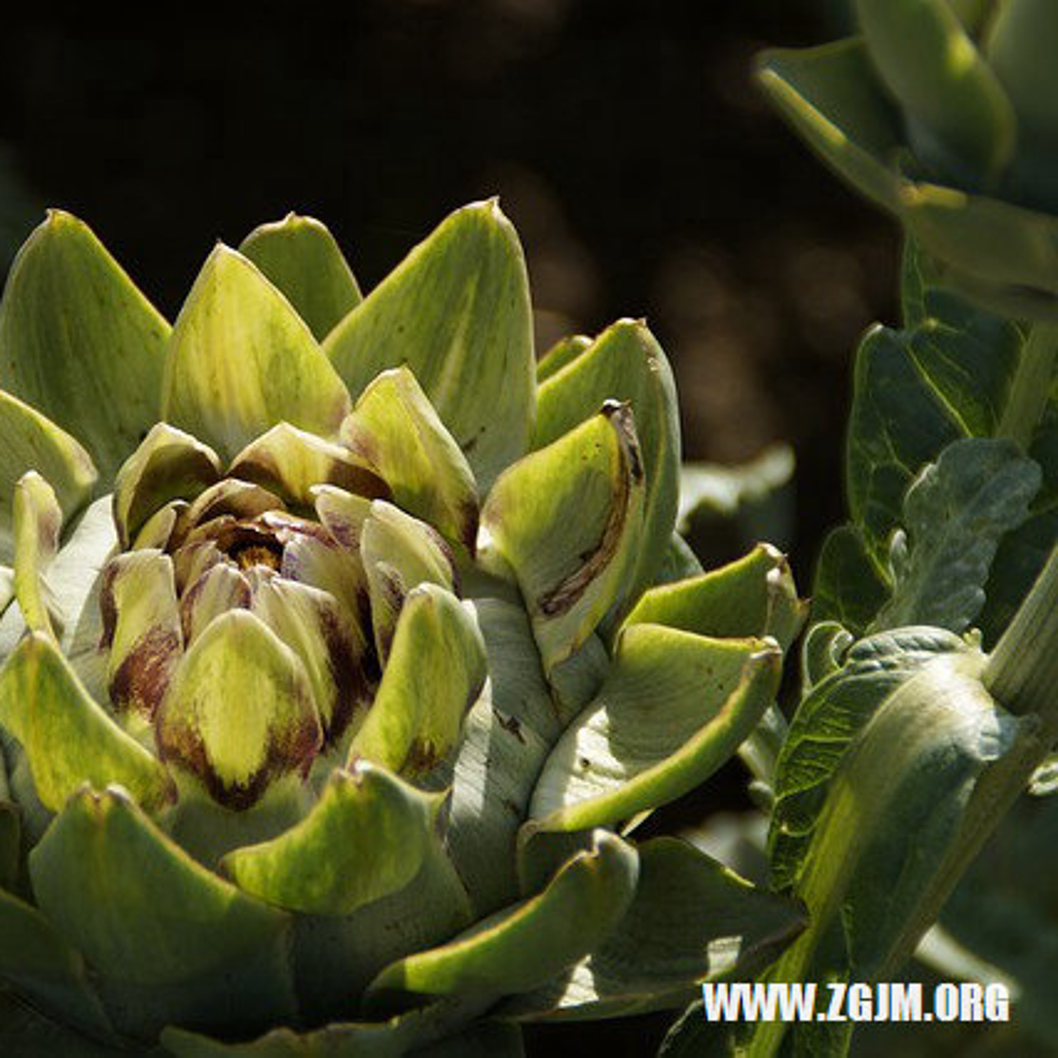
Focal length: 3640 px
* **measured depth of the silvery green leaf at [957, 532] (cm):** 43.4
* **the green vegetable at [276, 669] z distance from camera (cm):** 38.9
